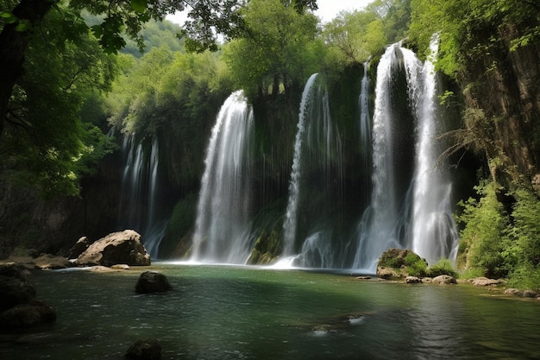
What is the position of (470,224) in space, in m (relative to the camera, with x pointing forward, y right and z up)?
(14.16, 7.87, -1.73)

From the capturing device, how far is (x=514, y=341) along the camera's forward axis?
5.43 meters

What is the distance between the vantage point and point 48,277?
13.9 m

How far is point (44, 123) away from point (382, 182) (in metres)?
18.5

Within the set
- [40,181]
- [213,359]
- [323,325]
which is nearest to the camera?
[213,359]

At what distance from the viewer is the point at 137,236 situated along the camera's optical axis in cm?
2156

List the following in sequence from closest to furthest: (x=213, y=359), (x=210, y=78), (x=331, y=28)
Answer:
(x=213, y=359) < (x=331, y=28) < (x=210, y=78)

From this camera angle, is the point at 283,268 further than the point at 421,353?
Yes

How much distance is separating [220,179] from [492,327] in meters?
25.9

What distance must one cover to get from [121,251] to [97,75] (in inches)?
384

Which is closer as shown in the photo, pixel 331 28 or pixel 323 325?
pixel 323 325

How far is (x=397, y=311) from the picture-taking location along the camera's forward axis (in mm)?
7754

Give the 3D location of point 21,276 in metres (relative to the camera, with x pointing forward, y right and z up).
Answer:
(7.78, -5.35, -2.08)

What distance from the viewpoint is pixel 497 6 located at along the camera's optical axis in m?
8.53

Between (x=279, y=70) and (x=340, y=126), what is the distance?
22.0ft

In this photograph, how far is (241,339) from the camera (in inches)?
221

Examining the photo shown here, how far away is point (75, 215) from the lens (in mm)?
33844

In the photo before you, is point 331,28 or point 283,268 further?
point 331,28

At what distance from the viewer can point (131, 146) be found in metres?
37.4

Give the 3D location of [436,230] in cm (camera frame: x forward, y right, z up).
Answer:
(1831, 843, -254)

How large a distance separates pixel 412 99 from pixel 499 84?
8018 millimetres

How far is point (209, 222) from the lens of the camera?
30.9m

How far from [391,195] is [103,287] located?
661 inches
